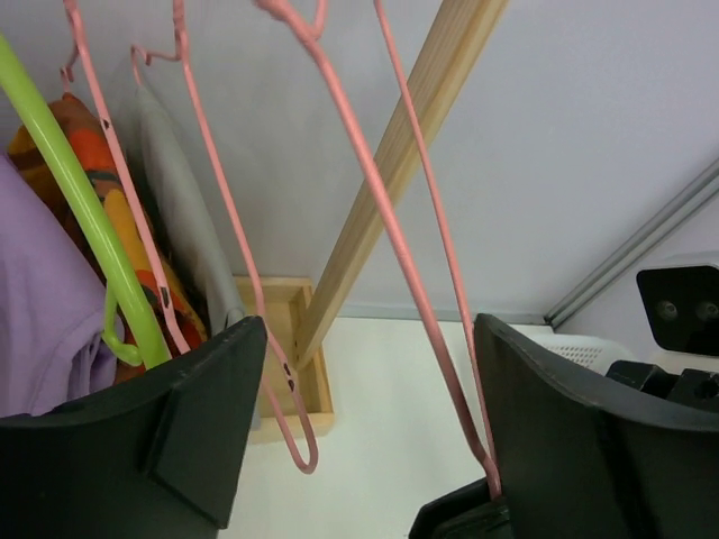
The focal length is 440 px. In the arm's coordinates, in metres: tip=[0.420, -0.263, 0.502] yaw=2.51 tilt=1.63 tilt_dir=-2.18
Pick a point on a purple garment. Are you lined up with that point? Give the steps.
Purple garment: at (56, 359)
Where the gripper would land if it went straight down: below the image
Offset right in the image: about -0.133 m
Offset up in the image: about 0.034 m
Image right, in the arm's axes = (cos(yaw), sin(yaw)) = (cos(2.51), sin(2.51)) = (-0.807, 0.590)
Image up, in the arm's axes = (-sin(yaw), cos(yaw)) = (-0.590, -0.807)
Move = offset right * image right + offset up * image up = -0.133 * (-0.807, 0.590) + 0.034 * (-0.590, -0.807) = (0.087, -0.106) m
New position = tip + move = (0.420, -0.263) + (0.087, -0.106) = (0.507, -0.369) m
Length of the move = sqrt(0.087^2 + (-0.106)^2) = 0.137 m
Lined up (within 0.02 m)? 0.137 >= 0.02, so no
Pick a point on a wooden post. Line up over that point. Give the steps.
Wooden post: at (463, 25)
Where the gripper would land if it went straight down: below the image
Offset right in the image: about 0.044 m
Offset up in the image: about 0.204 m
Image right, in the arm's axes = (cos(yaw), sin(yaw)) = (cos(2.51), sin(2.51)) = (-0.807, 0.590)
Image up, in the arm's axes = (-sin(yaw), cos(yaw)) = (-0.590, -0.807)
Move = offset right * image right + offset up * image up = 0.044 * (-0.807, 0.590) + 0.204 * (-0.590, -0.807) = (-0.156, -0.139) m
New position = tip + move = (0.420, -0.263) + (-0.156, -0.139) = (0.264, -0.402) m
Length of the move = sqrt((-0.156)^2 + (-0.139)^2) = 0.209 m
Already lined up (within 0.02 m)? 0.209 >= 0.02, so no
